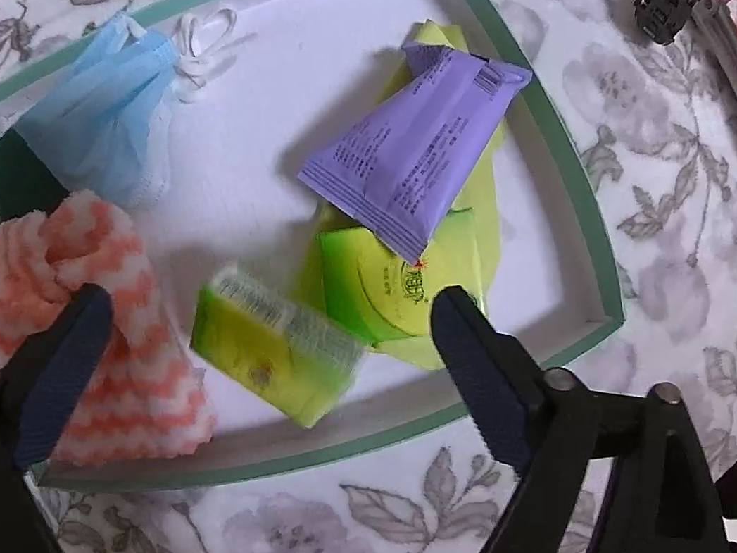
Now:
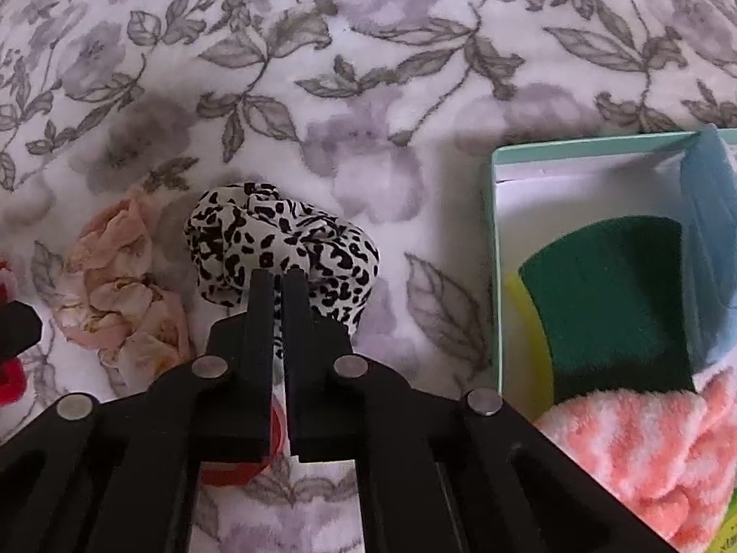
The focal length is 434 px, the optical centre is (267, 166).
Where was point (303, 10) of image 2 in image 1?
out of view
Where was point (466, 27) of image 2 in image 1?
[15, 19]
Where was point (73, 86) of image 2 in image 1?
out of view
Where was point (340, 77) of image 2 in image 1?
out of view
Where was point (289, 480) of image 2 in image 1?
out of view
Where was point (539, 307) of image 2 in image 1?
out of view
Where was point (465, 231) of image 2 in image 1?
out of view
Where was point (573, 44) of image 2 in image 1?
out of view
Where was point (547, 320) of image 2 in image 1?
out of view
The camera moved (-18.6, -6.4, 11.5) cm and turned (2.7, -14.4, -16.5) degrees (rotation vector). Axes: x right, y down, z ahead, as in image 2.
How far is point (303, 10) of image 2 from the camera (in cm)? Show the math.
Match in image 1: out of view, so can't triangulate
Estimated depth ≈ 22.4 cm
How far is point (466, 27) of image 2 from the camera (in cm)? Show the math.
Match in image 1: (15, 19)
Lens distortion: too large to triangulate
Estimated depth ≈ 20.4 cm
